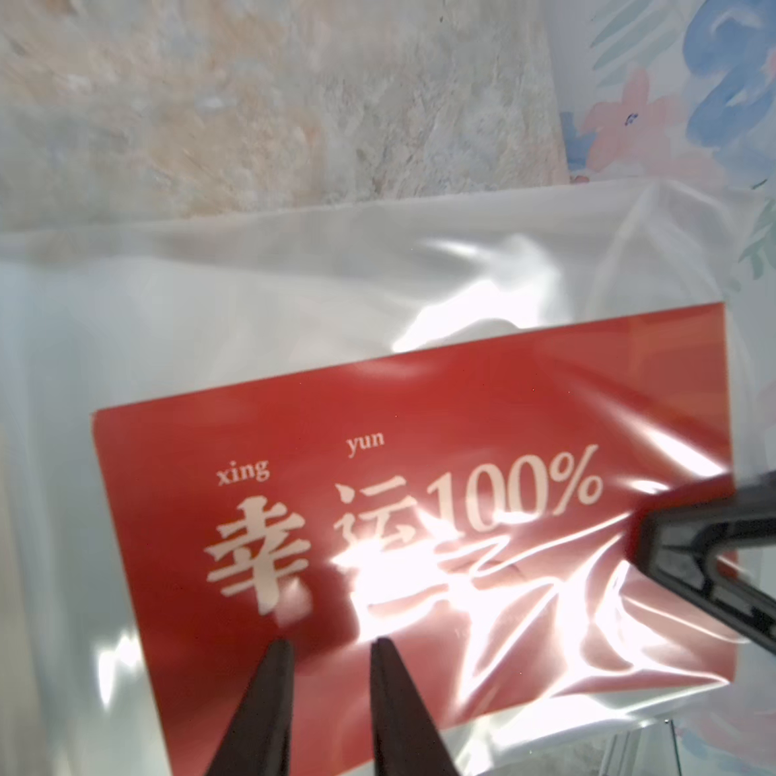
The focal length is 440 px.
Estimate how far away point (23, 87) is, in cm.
10.2
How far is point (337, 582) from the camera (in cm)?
10.7
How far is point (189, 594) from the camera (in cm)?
9.5
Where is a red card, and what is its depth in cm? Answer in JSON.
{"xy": [410, 496], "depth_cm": 10.9}
